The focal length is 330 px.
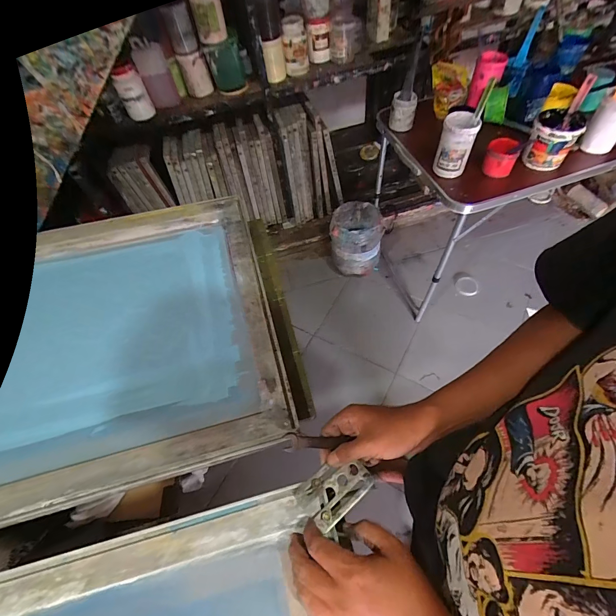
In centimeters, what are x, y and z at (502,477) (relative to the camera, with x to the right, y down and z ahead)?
(16.6, 14.4, 28.3)

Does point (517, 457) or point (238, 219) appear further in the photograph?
point (238, 219)

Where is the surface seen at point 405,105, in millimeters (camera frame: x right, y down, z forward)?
(316, -662, 1084)

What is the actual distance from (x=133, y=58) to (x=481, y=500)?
1.478 meters

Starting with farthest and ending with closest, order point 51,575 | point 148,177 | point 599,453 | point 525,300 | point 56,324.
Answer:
point 525,300, point 148,177, point 56,324, point 51,575, point 599,453

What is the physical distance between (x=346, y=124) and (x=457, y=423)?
2.248 m

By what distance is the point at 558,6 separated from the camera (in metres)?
1.216

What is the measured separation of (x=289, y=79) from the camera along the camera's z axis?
48.95 inches

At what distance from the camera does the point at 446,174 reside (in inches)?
39.66

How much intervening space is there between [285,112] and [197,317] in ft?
3.728

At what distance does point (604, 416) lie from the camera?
0.212 meters

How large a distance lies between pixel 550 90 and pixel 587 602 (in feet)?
4.482

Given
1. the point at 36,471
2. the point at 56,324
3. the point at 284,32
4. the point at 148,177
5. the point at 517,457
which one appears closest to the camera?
the point at 517,457

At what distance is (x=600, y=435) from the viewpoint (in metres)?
0.214

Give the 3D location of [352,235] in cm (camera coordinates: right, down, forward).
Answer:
(19.1, -31.0, 141.9)

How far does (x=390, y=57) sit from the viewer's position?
1272 mm

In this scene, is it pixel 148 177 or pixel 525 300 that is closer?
pixel 148 177

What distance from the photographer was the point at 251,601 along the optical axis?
0.345m

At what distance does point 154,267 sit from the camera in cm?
59.7

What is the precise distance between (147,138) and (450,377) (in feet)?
5.033

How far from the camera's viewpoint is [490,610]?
25.4 cm

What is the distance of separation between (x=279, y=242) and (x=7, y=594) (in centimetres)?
164.2

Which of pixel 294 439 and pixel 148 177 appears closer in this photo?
pixel 294 439
